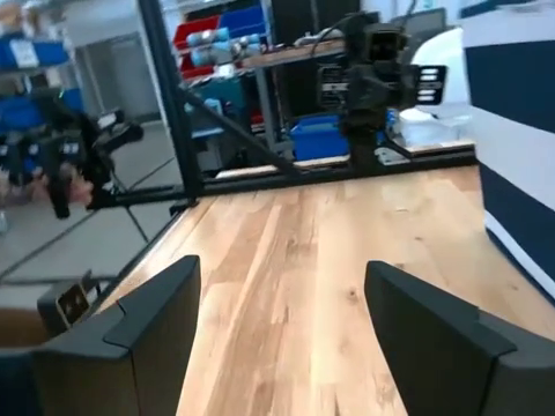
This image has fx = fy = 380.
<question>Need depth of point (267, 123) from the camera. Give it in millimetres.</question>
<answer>The depth is 2658 mm.</answer>
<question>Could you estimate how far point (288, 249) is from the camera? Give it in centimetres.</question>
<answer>Close to 52.9 cm.</answer>
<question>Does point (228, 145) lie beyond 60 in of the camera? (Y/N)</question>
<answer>Y</answer>
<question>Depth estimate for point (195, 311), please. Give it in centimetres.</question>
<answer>That's 9.6 cm.</answer>
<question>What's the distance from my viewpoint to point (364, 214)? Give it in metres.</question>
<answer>Looks like 0.590 m.</answer>
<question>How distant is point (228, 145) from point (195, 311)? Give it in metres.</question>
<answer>2.658 m</answer>
